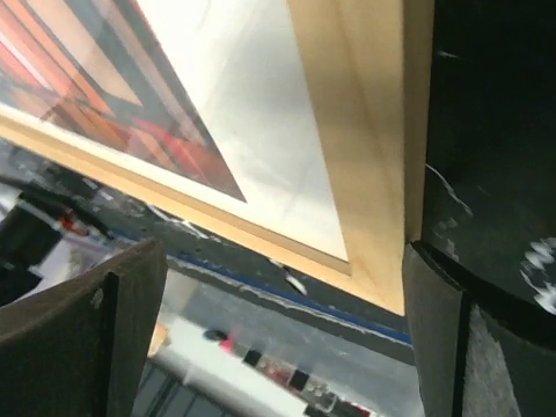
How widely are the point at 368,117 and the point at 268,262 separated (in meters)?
0.205

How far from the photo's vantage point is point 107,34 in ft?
0.504

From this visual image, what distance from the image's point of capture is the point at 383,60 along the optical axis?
0.306ft

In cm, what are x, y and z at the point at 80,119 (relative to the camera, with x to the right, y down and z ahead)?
(-9.3, -4.2, 24.1)

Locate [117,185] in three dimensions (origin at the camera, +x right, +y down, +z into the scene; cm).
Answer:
(-8.9, -1.3, 28.5)

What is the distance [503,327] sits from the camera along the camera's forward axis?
78 mm

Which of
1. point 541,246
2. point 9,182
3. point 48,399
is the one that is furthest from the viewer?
point 9,182

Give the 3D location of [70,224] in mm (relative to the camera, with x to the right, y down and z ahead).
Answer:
(-228, 17, 567)

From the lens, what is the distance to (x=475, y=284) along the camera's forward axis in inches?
4.03

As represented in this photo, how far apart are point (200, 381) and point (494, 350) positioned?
2656 millimetres

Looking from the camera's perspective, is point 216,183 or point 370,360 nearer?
point 216,183

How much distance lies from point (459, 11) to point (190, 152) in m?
0.135

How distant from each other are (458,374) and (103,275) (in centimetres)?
7.7

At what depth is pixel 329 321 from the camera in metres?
0.359

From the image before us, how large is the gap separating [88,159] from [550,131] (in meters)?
0.248

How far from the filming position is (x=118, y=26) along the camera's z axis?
0.475 ft

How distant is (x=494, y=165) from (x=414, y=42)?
0.041m

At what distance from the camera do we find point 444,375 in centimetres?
10.6

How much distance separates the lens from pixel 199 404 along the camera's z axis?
8.390 ft

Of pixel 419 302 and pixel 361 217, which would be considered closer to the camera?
pixel 419 302

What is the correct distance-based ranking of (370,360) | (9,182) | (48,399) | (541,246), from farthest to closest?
(9,182) → (370,360) → (541,246) → (48,399)

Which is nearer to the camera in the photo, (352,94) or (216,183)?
(352,94)

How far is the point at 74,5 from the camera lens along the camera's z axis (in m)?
0.149
